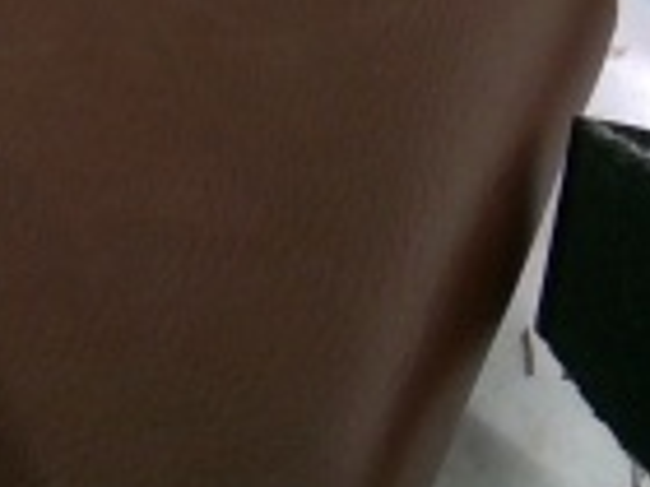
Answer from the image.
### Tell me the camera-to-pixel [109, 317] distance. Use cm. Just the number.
8.6

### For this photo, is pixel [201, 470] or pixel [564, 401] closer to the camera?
pixel [201, 470]

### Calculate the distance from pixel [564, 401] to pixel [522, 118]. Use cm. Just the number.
3.5

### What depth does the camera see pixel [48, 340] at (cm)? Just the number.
8.5

